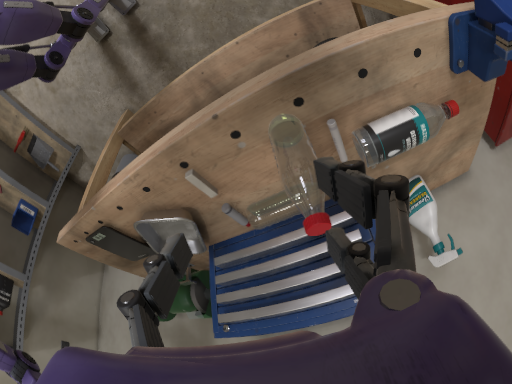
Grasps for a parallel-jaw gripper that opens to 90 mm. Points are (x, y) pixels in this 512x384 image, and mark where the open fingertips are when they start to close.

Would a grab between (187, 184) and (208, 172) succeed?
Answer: Yes

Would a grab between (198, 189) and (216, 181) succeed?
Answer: Yes

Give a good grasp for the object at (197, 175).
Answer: [[192, 187], [213, 176]]

